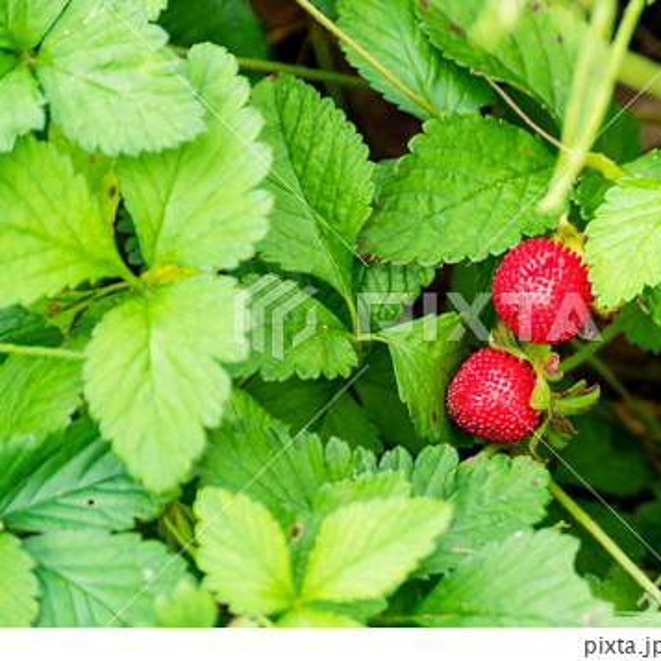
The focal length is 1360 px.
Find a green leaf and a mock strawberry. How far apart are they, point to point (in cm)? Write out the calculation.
Green leaf: at (195, 182), depth ≈ 15.3 cm
Mock strawberry: at (543, 291), depth ≈ 16.6 cm
Difference in the image plane ≈ 4.2 cm
Depth difference = 16.6 - 15.3 = 1.3 cm
Straight-line distance = √(difference in the image plane² + depth difference²) = √(4.2² + 1.3²) = 4.4 cm
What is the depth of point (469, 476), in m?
0.16
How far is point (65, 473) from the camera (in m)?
0.15
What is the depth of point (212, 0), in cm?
20.2
